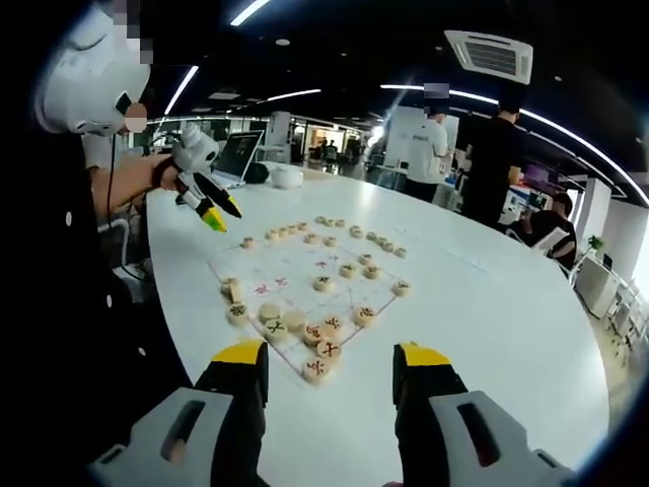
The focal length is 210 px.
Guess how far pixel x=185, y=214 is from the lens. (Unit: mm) 501
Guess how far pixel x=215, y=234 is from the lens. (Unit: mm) 420
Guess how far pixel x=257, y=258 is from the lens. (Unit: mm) 365
